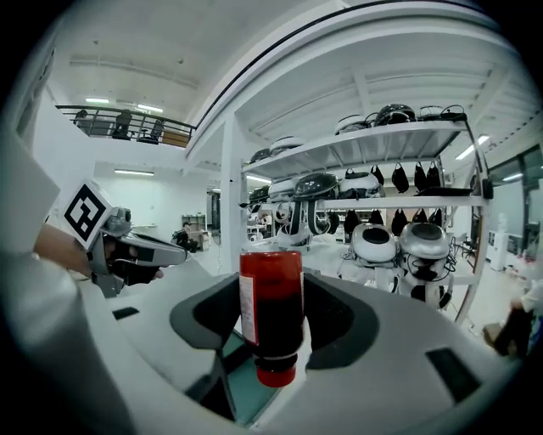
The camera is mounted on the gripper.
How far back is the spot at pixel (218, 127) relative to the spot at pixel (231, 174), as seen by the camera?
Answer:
0.30 m.
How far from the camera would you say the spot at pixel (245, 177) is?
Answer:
Maybe 1.52 m.
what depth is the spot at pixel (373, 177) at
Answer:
It's 0.75 m away.
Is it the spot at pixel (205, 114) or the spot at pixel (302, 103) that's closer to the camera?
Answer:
The spot at pixel (302, 103), by the look of it.
